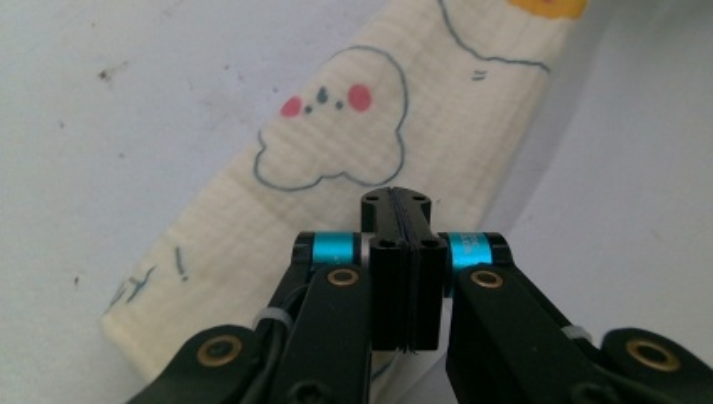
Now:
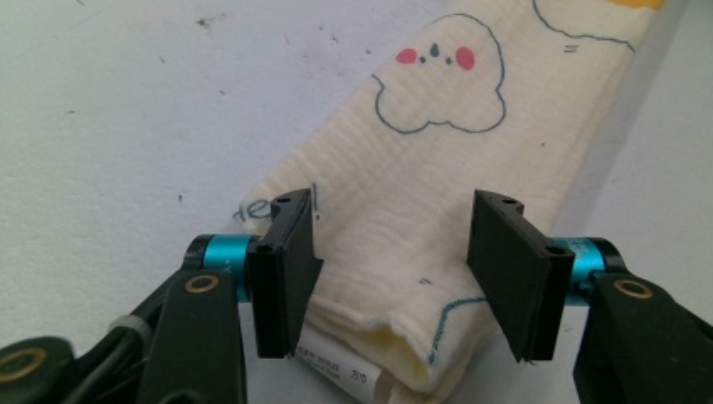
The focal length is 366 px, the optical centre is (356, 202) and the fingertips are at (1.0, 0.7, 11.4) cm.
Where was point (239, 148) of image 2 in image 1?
[137, 219]
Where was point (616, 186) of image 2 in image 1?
[533, 223]
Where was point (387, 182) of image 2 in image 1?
[270, 236]
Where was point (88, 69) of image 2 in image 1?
out of view
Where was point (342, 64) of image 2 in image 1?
[246, 109]
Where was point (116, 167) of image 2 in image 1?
[12, 252]
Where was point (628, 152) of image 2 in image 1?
[549, 181]
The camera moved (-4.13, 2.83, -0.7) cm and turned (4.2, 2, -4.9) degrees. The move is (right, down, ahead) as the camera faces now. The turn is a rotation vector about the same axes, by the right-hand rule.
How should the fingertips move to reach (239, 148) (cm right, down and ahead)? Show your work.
Same point in image 1: (137, 219)
Lens distortion: small
Without the rotation = (137, 219) rotated by (-4.2, -2, 4.9) degrees = (116, 227)
Disparity in x = 116 - 239 = -123 px
Pixels from centre = 116 - 356 = -240 px
Depth = (focal length * move right - pixels from centre * move ahead) / disparity = (366 * (-4.13) - (-240) * (-0.7)) / (-123) = (-1511.58 - 168) / (-123) = -1679.58 / (-123) = 13.7 cm
Right of the camera = (x - centre x) * depth / focal length = (239 - 356) * 13.7 / 366 = -4.4 cm
Down from the camera = (y - centre y) * depth / focal length = (148 - 202) * 13.7 / 366 = -2.0 cm
From the fingertips = (right, down, depth) - fingertips = (-4.4, -2.0, 13.7) - (1.0, 0.7, 11.4) = (-5.4, -2.7, 2.3) cm
Would closing now pinch that exact spot? no
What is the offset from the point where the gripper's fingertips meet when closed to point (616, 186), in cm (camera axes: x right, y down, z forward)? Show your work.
Same point in image 1: (533, 223)
Lens distortion: small
Without the rotation = (533, 223) rotated by (-4.2, -2, 4.9) degrees = (515, 264)
Disparity in x = 515 - 616 = -101 px
Pixels from centre = 515 - 356 = 159 px
Depth = (focal length * move right - pixels from centre * move ahead) / disparity = (366 * (-4.13) - 159 * (-0.7)) / (-101) = (-1511.58 - (-111.3)) / (-101) = -1400.28 / (-101) = 13.9 cm
Right of the camera = (x - centre x) * depth / focal length = (616 - 356) * 13.9 / 366 = 9.9 cm
Down from the camera = (y - centre y) * depth / focal length = (186 - 202) * 13.9 / 366 = -0.6 cm
From the fingertips = (right, down, depth) - fingertips = (9.9, -0.6, 13.9) - (1.0, 0.7, 11.4) = (8.9, -1.3, 2.5) cm
Would closing now pinch that exact spot? no
